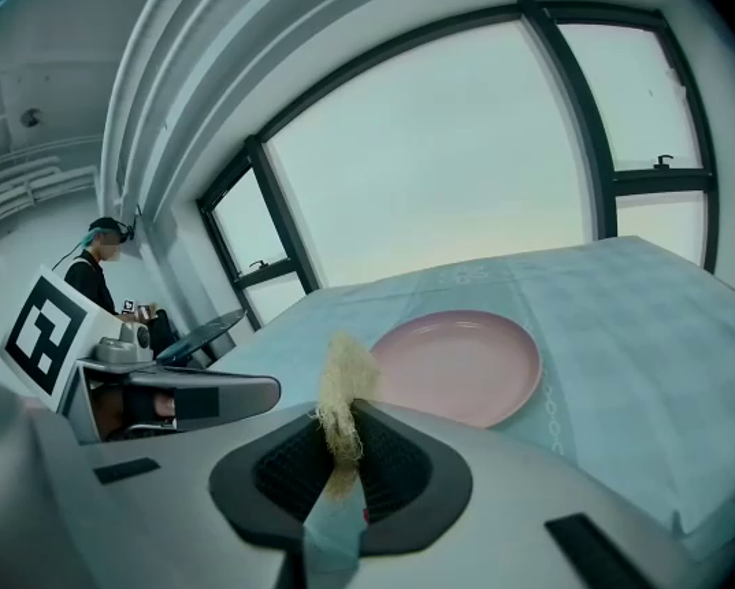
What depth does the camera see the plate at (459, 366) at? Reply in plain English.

The camera is 296 mm from the plate at (459, 366).

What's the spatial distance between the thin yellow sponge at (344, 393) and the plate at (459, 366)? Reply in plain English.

Approximately 255 mm.

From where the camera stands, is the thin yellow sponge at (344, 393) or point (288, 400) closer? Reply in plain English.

The thin yellow sponge at (344, 393) is closer.

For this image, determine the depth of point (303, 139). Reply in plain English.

Point (303, 139) sits about 1021 mm away.

